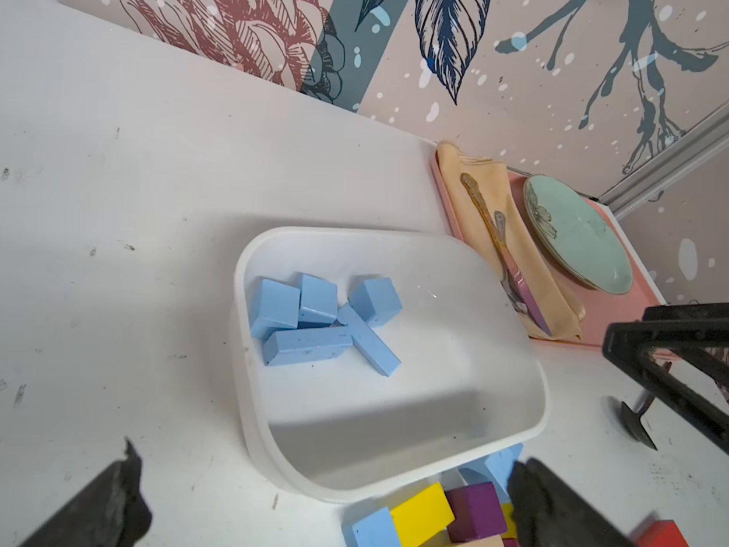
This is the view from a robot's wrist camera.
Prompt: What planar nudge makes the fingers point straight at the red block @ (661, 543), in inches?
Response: Right 11.7 in, down 10.9 in.

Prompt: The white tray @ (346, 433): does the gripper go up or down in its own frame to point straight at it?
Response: Down.

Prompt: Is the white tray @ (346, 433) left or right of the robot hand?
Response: Right.

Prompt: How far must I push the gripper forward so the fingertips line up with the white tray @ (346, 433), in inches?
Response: 5.4 in.

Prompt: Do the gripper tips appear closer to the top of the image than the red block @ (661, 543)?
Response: Yes.

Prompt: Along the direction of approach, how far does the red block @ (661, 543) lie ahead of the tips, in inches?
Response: 5.4 in.

